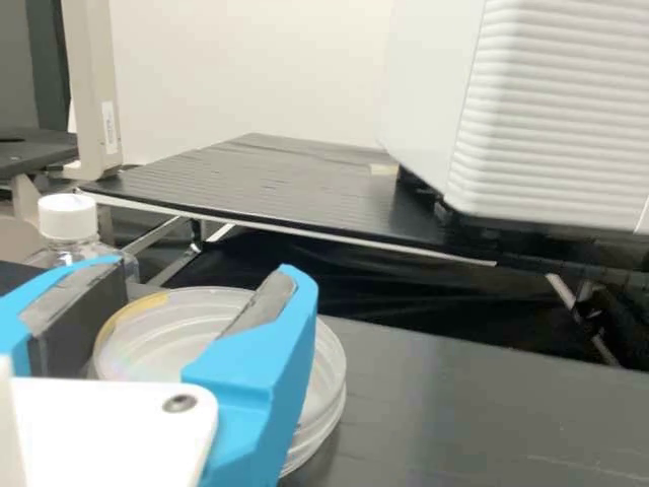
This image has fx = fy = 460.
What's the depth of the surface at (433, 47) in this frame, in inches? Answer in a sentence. Looking through the camera, the surface at (433, 47) is about 16.0 in away.
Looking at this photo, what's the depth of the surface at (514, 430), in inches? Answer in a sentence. Along the camera's viewing axis, the surface at (514, 430) is 6.9 in out.
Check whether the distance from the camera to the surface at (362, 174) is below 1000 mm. Yes
